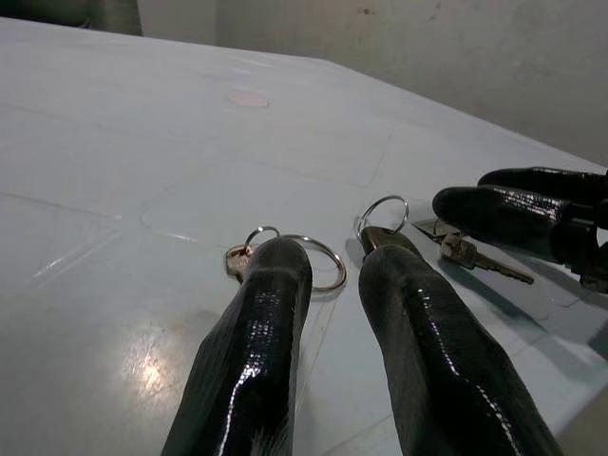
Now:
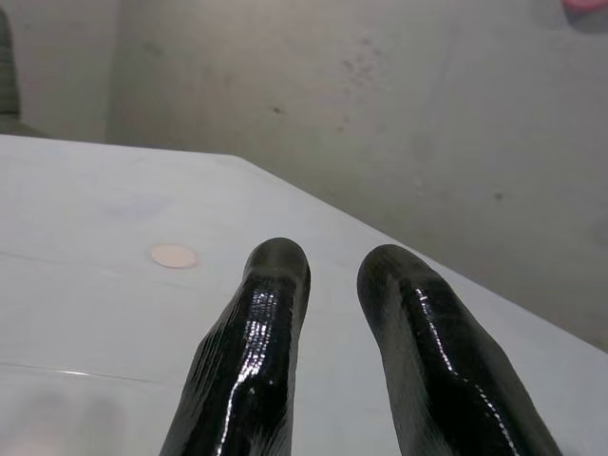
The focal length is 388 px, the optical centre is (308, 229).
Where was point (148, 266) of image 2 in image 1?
[225, 102]
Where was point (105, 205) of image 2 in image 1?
[193, 69]
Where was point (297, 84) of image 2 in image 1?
out of view
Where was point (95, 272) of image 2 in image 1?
[179, 99]
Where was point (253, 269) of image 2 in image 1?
on the gripper
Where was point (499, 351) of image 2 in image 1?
on the gripper
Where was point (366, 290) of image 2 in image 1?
on the gripper
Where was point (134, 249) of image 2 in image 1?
[214, 92]
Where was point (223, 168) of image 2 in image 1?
[307, 64]
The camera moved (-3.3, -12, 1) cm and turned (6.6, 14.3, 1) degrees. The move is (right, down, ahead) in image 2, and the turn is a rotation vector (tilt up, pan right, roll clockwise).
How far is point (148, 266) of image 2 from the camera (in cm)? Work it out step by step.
Same point in image 1: (225, 102)
Lens distortion: small
Without the rotation = (225, 102) rotated by (-6.6, -14.3, -1) degrees = (118, 143)
Disparity in y = 143 − 266 = -123 px
Pixels from centre = 143 − 229 = -86 px
Depth = (focal length × move down − pixels from centre × move ahead) ÷ disparity = (388 × (-12) − (-86) × 1) ÷ (-123) = (-4656 − (-86)) ÷ (-123) = -4570 ÷ (-123) = 37.2 cm
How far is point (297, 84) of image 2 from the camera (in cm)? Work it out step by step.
Same point in image 1: out of view, so can't triangulate
Depth by eye ≈ 94.8 cm
